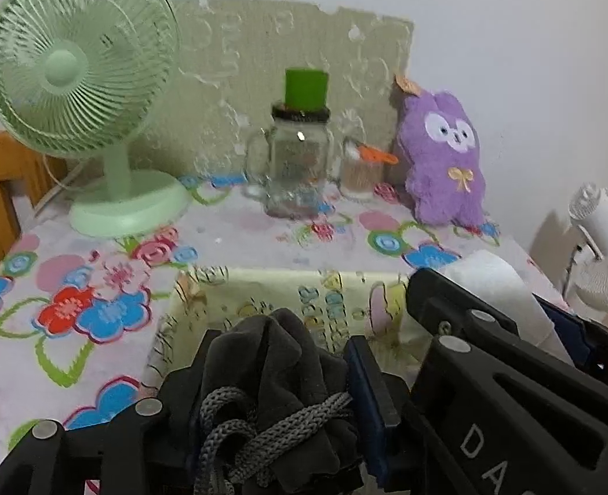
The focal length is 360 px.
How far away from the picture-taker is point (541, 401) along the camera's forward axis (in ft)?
0.156

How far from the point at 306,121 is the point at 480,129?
37.7 cm

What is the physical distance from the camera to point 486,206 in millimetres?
669

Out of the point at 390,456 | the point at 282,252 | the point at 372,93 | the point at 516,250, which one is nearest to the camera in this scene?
the point at 390,456

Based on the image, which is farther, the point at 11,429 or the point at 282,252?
the point at 282,252

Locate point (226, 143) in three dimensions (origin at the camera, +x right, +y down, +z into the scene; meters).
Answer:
(-0.120, -0.162, 0.532)

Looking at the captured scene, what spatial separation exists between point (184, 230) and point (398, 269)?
253 mm

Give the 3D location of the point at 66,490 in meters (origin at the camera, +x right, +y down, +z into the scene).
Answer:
(-0.045, 0.048, 0.046)

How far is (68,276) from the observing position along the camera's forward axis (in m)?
0.314

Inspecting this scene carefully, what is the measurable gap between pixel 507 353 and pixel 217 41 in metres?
0.521

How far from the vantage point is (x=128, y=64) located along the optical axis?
26.2cm

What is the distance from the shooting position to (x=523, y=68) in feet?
1.676

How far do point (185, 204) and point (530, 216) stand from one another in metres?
0.724

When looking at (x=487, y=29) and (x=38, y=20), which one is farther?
(x=487, y=29)

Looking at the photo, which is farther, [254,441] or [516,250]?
[516,250]

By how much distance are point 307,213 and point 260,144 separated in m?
0.162

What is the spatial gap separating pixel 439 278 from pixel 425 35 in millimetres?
519

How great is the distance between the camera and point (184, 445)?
0.063 meters

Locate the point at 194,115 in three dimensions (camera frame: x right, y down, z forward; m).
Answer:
(-0.165, -0.201, 0.499)

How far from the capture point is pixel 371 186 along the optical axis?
51.7cm

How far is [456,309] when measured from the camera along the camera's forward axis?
103mm

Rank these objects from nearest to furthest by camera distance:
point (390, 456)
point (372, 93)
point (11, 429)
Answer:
point (390, 456), point (11, 429), point (372, 93)

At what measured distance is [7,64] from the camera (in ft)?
0.722
